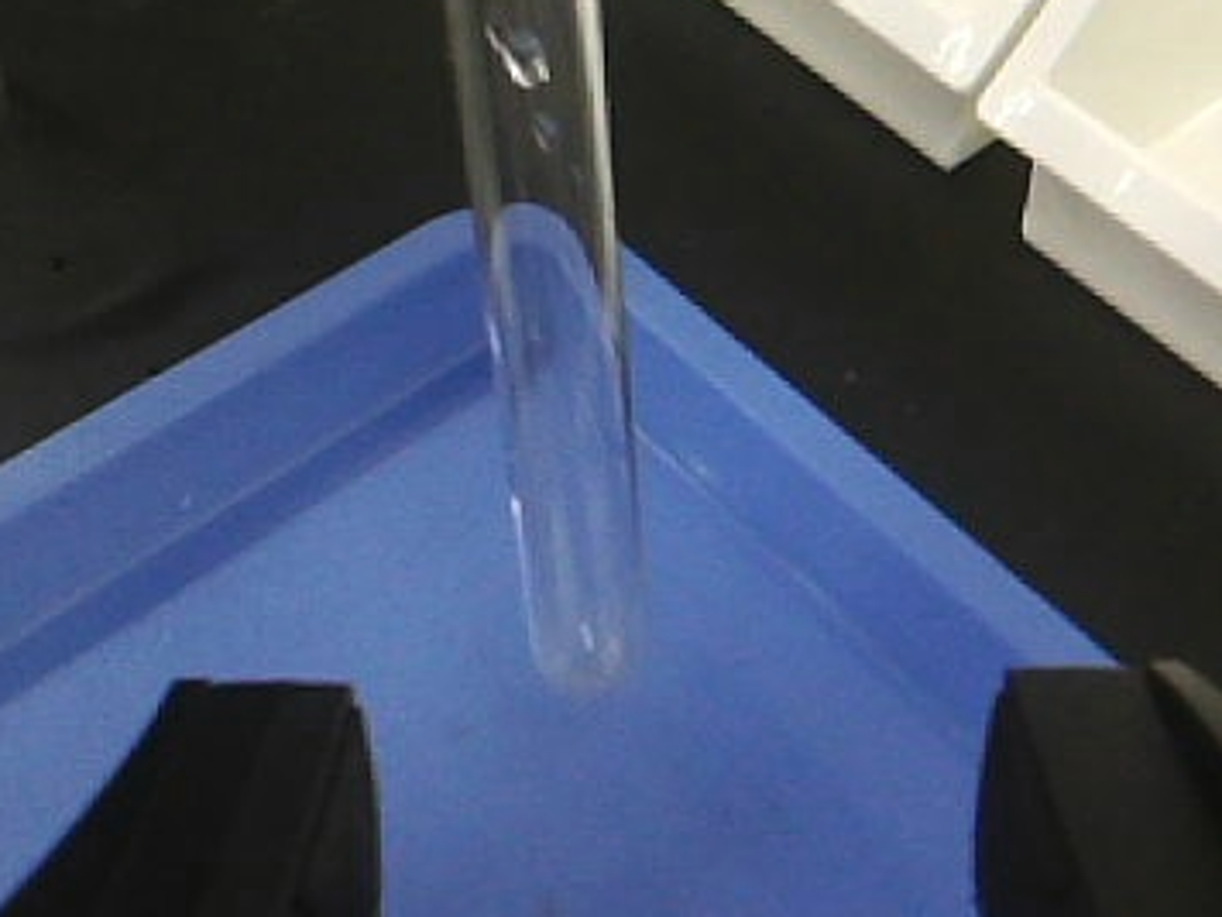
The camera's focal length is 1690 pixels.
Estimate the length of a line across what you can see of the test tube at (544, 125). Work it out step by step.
Actual span ≈ 1.5 cm
Edges: (465, 133), (605, 120)
Span in pixels = √((605 − 465)² + (133 − 120)²) = 141 px
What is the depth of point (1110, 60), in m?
0.479
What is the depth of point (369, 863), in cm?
11.3
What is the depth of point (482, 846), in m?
0.382
